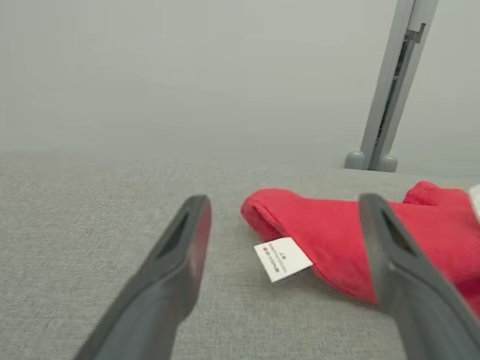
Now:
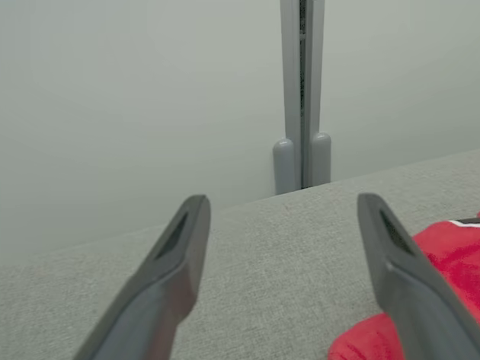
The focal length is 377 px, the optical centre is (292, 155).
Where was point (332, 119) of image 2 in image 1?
[404, 147]
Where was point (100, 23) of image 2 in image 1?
[253, 20]
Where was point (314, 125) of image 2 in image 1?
[386, 148]
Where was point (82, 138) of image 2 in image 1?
[208, 102]
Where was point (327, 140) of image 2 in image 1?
[394, 162]
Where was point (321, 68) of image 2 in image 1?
[406, 100]
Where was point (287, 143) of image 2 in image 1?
[360, 155]
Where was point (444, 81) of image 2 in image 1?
out of view
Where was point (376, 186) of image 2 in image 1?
[434, 179]
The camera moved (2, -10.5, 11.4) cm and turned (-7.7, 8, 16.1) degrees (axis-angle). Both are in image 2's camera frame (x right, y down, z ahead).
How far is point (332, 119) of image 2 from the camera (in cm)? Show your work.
Match in image 1: (404, 147)
Lens distortion: small
Without the rotation = (404, 147) rotated by (7.7, -8, -16.1) degrees = (337, 74)
Parallax in y = 74 - 119 = -45 px
Pixels from centre = 74 - 155 = -81 px
Depth = (focal length * move down - pixels from centre * move ahead) / parallax = (377 * (-10.5) - (-81) * 11.4) / (-45) = (-3958.5 - (-923.4)) / (-45) = -3035.1 / (-45) = 67.4 cm
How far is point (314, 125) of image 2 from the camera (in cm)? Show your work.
Match in image 1: (386, 148)
Lens distortion: small
Without the rotation = (386, 148) rotated by (7.7, -8, -16.1) degrees = (321, 80)
Parallax in y = 80 - 125 = -45 px
Pixels from centre = 80 - 155 = -75 px
Depth = (focal length * move down - pixels from centre * move ahead) / parallax = (377 * (-10.5) - (-75) * 11.4) / (-45) = (-3958.5 - (-855)) / (-45) = -3103.5 / (-45) = 69.0 cm
